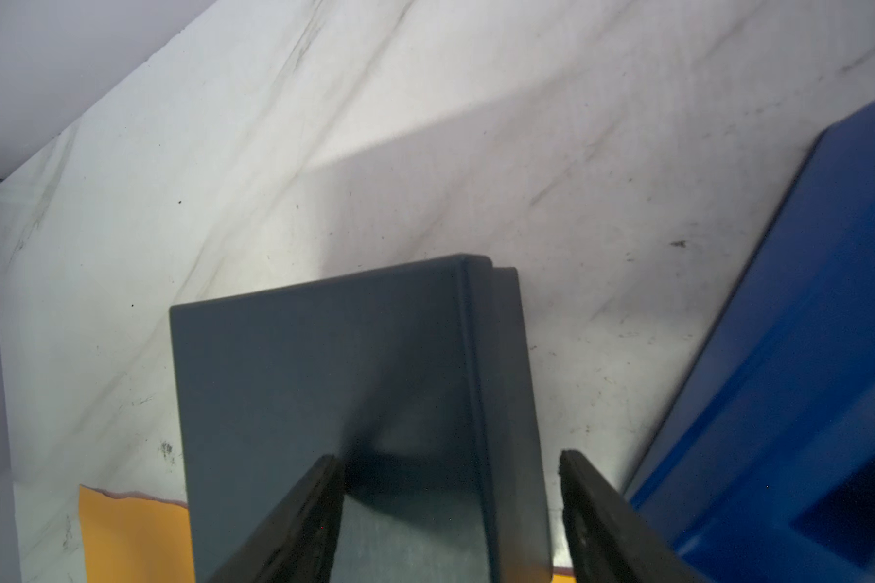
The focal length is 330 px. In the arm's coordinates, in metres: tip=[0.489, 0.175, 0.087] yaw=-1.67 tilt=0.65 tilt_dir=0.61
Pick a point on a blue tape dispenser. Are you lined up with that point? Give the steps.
Blue tape dispenser: at (795, 378)
Spot straight below the gripper: (444, 469)
Error right in the image: about 0.081 m
Error up in the image: about 0.030 m
Image right, in the arm's axes = (cos(yaw), sin(yaw)) = (cos(-1.67), sin(-1.67)) = (-0.099, -0.995)
Image up, in the arm's axes = (-sin(yaw), cos(yaw)) = (0.995, -0.099)
Move = error right * image right + error up * image up = 0.081 * (-0.099, -0.995) + 0.030 * (0.995, -0.099) = (0.022, -0.084) m
Goal = tip + move = (0.489, 0.175) + (0.022, -0.084) = (0.511, 0.091) m
Length of the move = sqrt(0.022^2 + (-0.084)^2) = 0.087 m
Lined up (within 0.02 m)? 0.087 >= 0.02, so no
